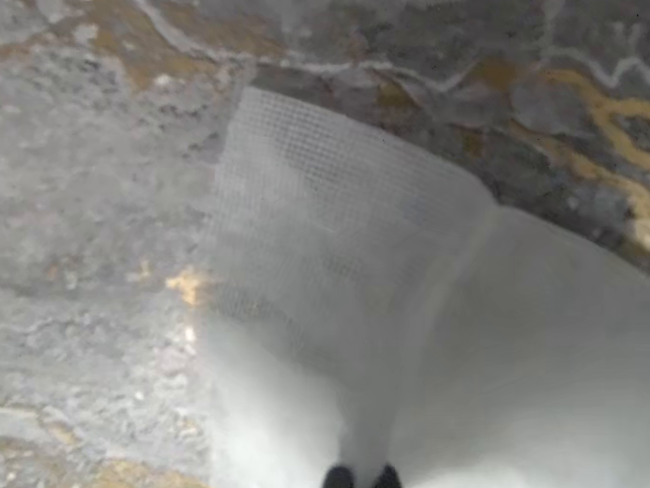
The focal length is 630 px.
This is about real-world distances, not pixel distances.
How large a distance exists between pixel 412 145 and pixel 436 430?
0.155ft

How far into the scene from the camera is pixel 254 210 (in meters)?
0.10

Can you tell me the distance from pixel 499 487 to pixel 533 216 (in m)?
0.05

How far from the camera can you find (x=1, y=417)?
135 millimetres

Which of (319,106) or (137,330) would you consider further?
(137,330)

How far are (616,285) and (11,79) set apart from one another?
0.10m

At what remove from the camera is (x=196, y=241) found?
0.358 ft

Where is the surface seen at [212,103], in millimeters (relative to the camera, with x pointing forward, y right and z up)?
(98, -17, 21)

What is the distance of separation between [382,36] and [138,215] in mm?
50

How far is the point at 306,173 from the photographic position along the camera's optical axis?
0.326 ft

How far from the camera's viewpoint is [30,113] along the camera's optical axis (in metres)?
0.10

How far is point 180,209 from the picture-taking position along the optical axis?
10.7 centimetres

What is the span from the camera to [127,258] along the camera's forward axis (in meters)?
0.11

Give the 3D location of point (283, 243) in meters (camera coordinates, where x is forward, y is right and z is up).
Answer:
(0.105, -0.007, 0.001)

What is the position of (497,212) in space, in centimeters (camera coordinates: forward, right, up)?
(9.6, 2.7, 0.5)

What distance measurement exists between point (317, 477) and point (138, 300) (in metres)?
0.04

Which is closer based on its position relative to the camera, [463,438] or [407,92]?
[407,92]

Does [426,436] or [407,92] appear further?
[426,436]

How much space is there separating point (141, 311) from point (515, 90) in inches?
2.91

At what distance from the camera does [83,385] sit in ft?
0.42

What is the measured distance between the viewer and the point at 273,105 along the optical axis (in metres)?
0.10
